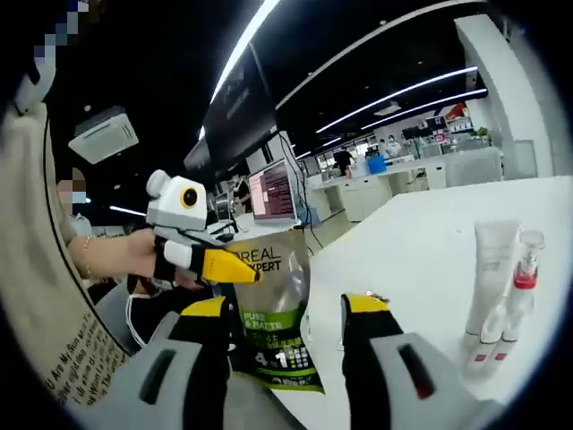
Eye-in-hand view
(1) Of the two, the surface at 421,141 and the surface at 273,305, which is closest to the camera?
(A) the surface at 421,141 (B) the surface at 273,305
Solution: (B)
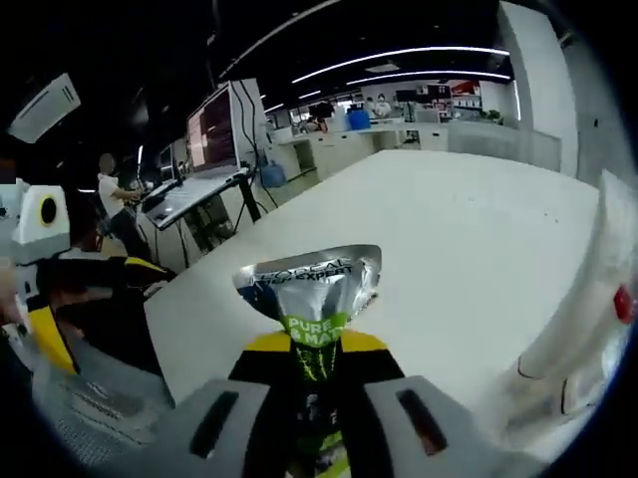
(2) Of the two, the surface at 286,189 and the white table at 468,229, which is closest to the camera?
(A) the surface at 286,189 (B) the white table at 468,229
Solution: (B)
